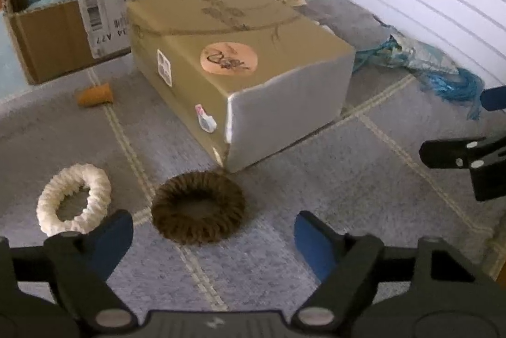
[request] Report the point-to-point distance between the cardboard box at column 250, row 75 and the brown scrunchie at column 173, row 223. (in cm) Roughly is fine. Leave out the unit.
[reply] 8
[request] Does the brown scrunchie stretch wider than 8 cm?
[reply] Nope.
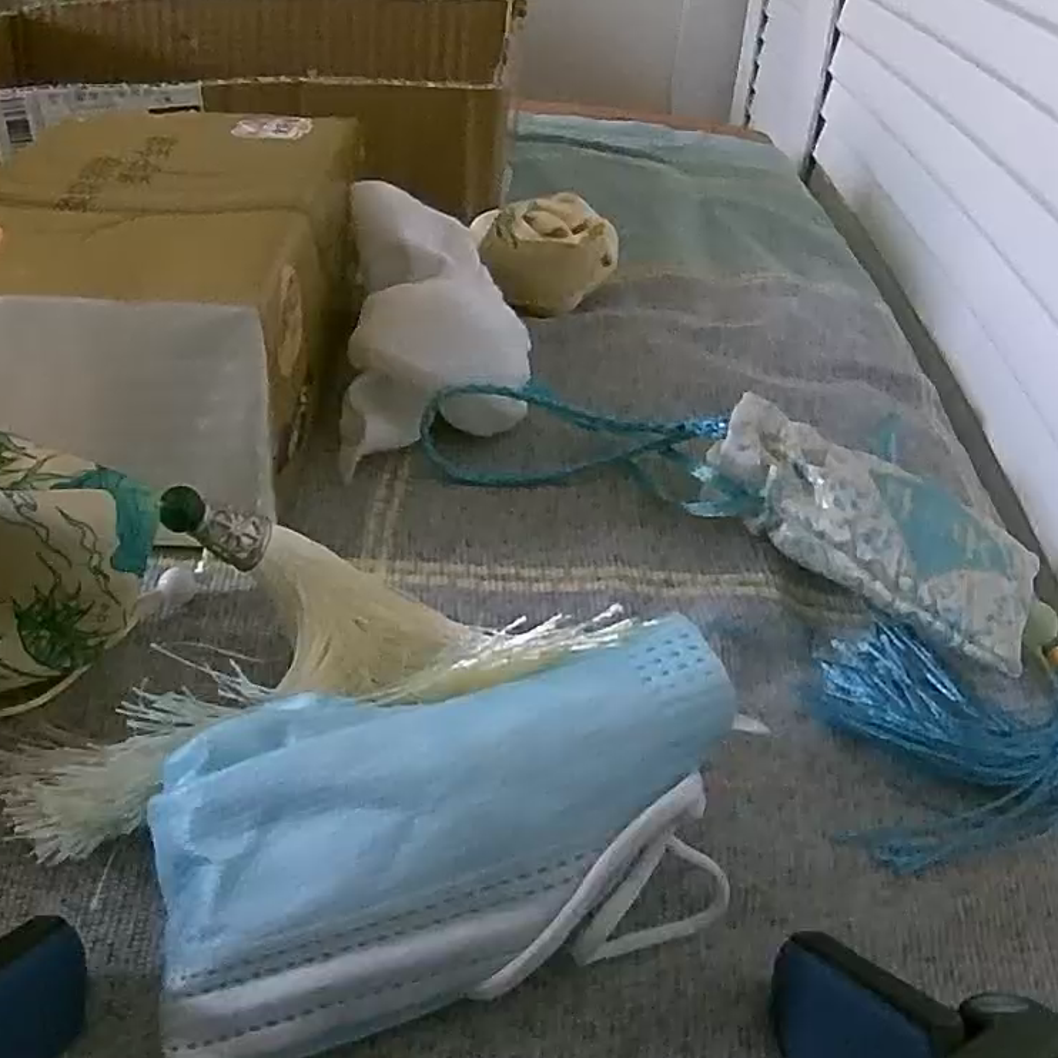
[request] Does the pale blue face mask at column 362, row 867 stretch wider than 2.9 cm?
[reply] Yep.
